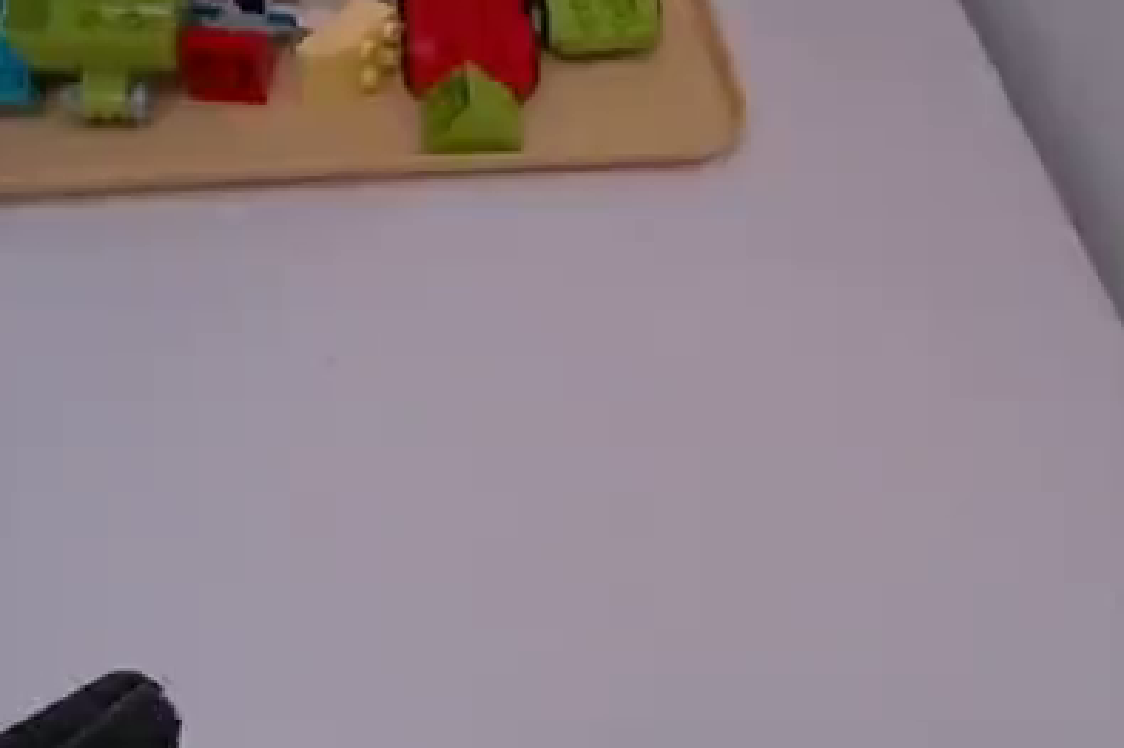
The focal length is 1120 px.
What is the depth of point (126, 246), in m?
0.45
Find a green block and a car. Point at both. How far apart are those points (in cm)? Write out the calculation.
Green block: at (468, 112), depth ≈ 48.4 cm
Car: at (596, 4), depth ≈ 54.4 cm
Gap in the image plane ≈ 8.1 cm
Depth gap = 54.4 - 48.4 = 6.0 cm
Straight-line distance = sqrt(gap in the image plane^2 + depth gap^2) = sqrt(8.1^2 + 6.0^2) = 10.1 cm
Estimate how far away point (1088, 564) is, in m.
0.44
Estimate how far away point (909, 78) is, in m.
0.59
